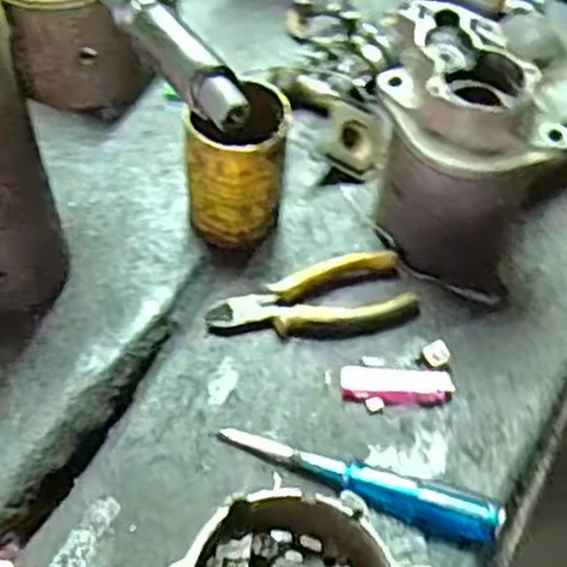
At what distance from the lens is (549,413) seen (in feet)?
2.035

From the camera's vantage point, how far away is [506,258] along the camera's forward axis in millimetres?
701

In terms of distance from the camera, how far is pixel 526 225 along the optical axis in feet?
2.378

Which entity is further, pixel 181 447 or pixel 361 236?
pixel 361 236

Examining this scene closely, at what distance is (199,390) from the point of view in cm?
62.3

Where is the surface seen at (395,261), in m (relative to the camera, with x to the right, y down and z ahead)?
(0.088, -0.017, 0.679)

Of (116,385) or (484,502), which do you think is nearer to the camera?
(484,502)

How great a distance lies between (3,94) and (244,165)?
0.172 meters

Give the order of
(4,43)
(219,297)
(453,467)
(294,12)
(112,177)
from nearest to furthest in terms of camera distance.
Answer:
(4,43)
(453,467)
(219,297)
(112,177)
(294,12)

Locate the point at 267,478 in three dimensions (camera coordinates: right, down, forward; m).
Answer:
(-0.011, 0.133, 0.587)

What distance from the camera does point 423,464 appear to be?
0.597 metres

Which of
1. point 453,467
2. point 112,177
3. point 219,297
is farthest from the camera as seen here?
point 112,177

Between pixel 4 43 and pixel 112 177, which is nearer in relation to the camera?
pixel 4 43

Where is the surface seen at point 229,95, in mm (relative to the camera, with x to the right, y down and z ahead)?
(-28, -99, 455)

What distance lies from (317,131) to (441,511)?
0.364 metres

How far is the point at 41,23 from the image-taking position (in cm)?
52.0

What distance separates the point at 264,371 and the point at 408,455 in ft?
0.398

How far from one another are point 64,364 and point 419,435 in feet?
0.854

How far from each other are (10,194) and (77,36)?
0.114 meters

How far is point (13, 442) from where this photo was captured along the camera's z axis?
59.0 centimetres

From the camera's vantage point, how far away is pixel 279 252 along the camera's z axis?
2.294 feet

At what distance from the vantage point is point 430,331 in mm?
660

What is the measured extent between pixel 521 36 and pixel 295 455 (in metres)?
0.412
